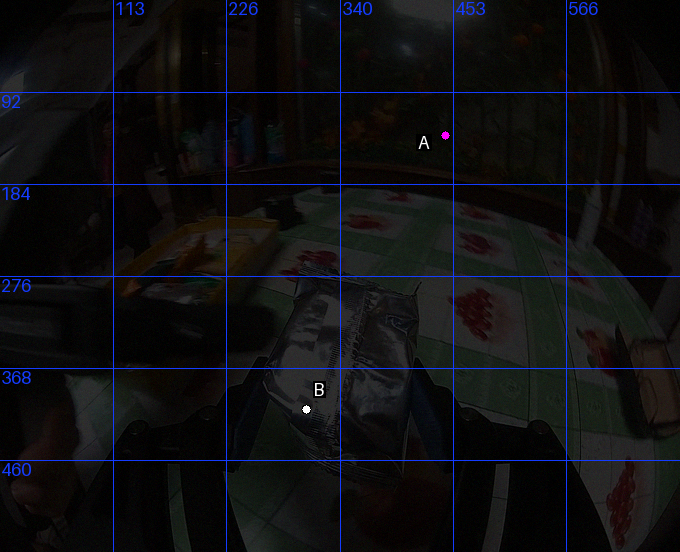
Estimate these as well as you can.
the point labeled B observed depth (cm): 8.9
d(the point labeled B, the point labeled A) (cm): 141.5
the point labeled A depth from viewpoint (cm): 107.0
